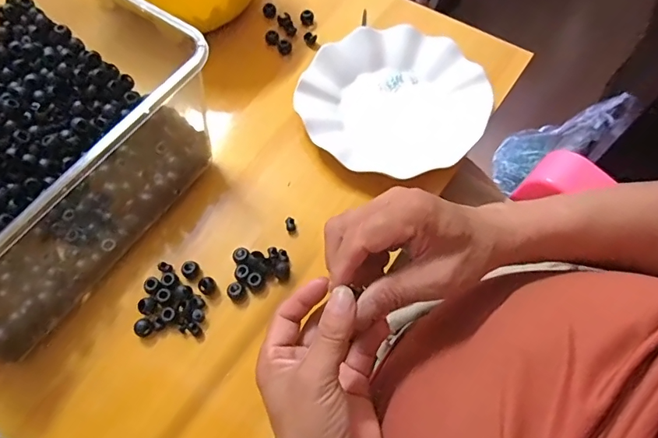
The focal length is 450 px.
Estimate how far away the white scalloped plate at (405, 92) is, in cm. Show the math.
Endpoints: (293, 102), (493, 102)
Physical span ~ 20.5 cm
Span in pixels = 493 - 293 = 200 px
Depth = focal length * physical span / span in pixels = 450 * 20.5 / 200 = 46.1 cm
